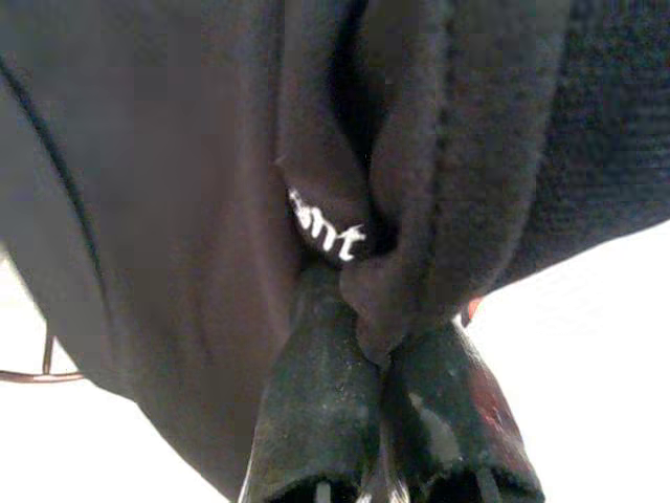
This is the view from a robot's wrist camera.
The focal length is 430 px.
The point at 289,205 appears at a camera distance of 8.9 cm.
The point at 289,205 and the point at 483,62 are 4.5 cm apart.
The point at 427,336 and the point at 363,334 sit about 1.0 cm from each other.
The z-distance from the camera to the point at 503,37 is 6.4 cm.
